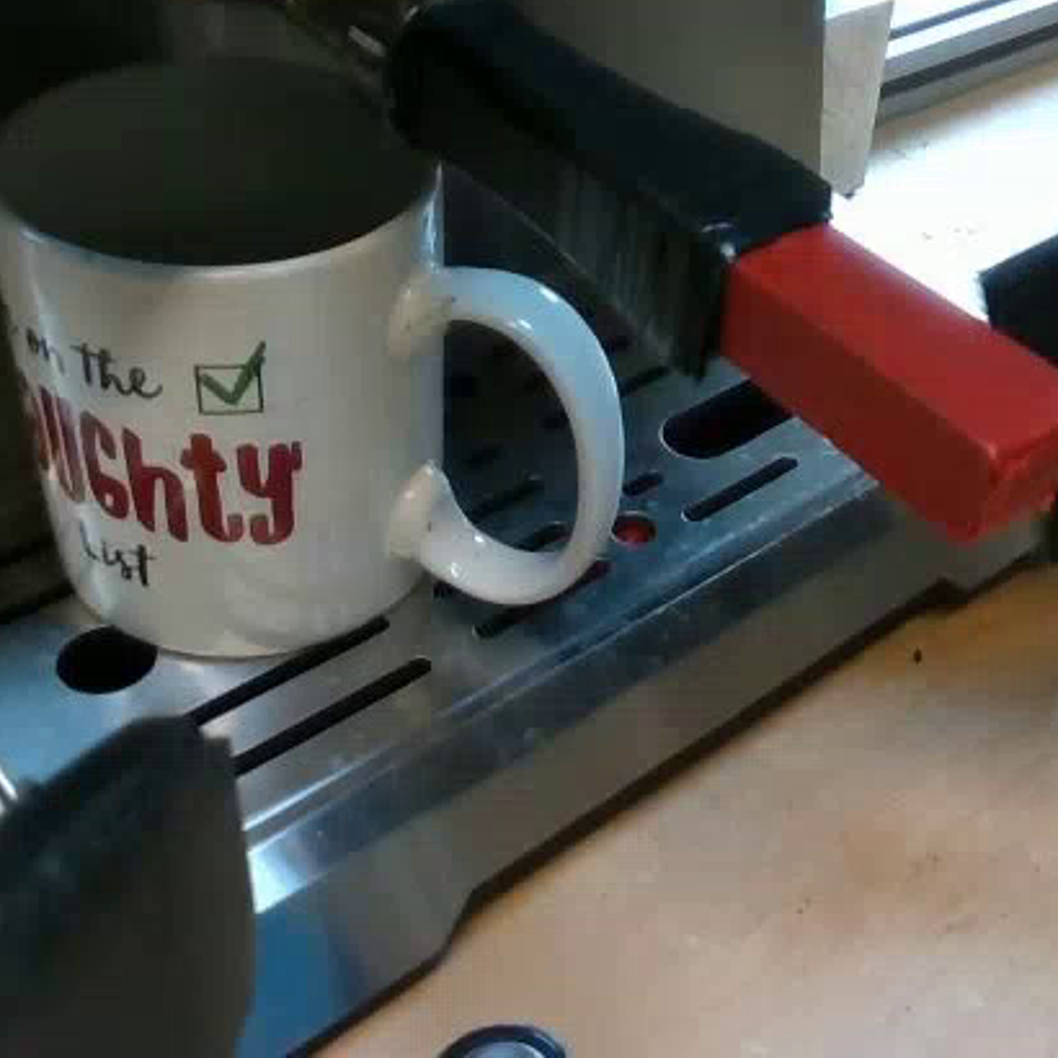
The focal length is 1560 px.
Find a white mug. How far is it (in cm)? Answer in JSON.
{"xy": [230, 298], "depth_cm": 26.5}
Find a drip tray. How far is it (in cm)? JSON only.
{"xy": [437, 741], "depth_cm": 31.3}
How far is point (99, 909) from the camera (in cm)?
9.6
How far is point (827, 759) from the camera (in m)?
0.39
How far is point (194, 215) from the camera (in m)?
0.31
